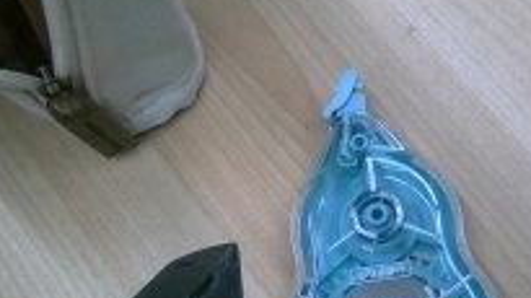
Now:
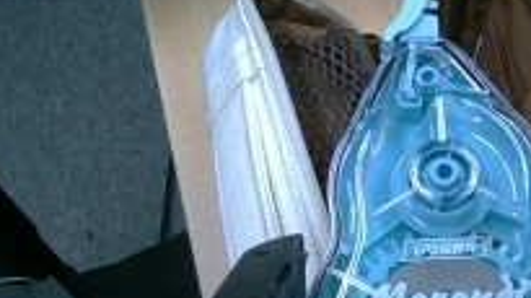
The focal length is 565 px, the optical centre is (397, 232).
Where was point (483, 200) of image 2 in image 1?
moved
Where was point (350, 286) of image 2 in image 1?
moved
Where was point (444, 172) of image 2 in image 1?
moved
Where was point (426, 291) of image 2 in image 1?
moved
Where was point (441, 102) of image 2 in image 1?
moved
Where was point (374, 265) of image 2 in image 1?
moved
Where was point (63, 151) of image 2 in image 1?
out of view
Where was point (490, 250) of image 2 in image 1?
moved
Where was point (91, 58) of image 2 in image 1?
out of view
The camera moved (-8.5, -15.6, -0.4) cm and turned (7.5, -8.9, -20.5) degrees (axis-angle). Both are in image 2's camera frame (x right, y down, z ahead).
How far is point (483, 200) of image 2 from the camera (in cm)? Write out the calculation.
Same point in image 1: it moved, so can't triangulate
Depth ≈ 8.8 cm
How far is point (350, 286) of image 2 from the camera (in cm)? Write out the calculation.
Same point in image 1: it moved, so can't triangulate
Depth ≈ 8.7 cm
